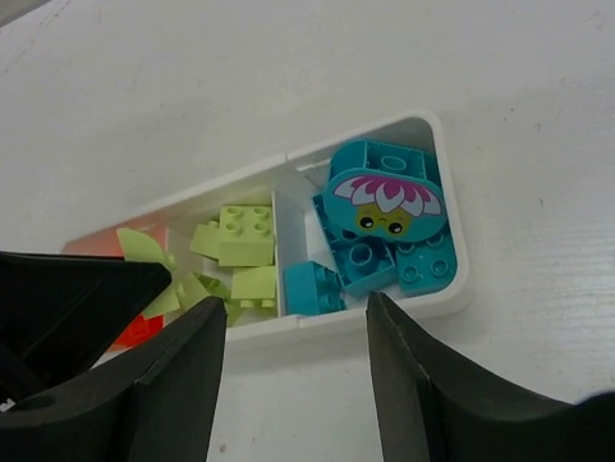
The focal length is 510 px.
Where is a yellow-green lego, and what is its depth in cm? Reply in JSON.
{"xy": [247, 224], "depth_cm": 29.8}
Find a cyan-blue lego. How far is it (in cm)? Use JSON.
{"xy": [382, 192], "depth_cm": 24.7}
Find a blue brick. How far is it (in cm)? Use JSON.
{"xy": [428, 265], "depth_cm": 26.6}
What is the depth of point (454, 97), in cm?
30.9
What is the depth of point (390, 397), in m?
0.103
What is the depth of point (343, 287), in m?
0.275
